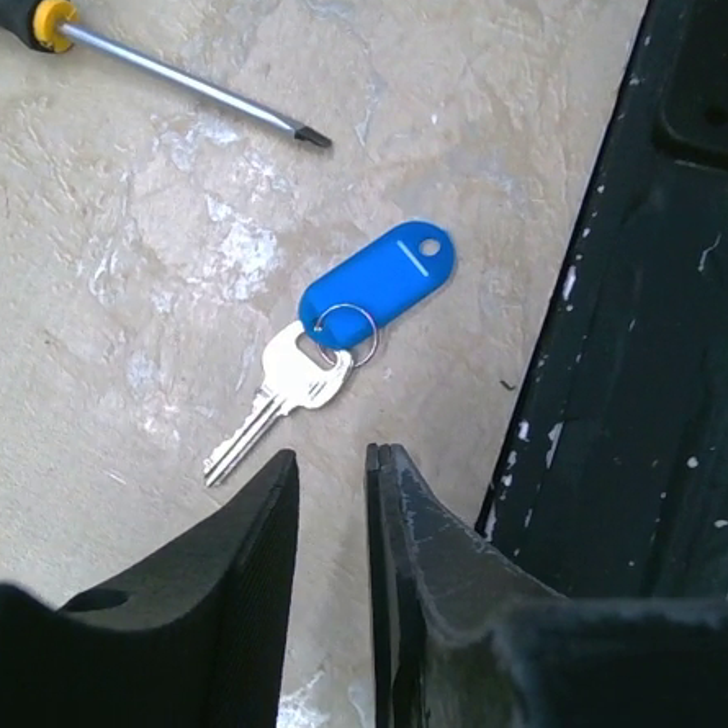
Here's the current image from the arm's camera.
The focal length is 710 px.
Q1. Are the gripper fingertips closer than 2 inches to the blue-tagged key @ (385, 278)? Reply YES or NO.
A1. NO

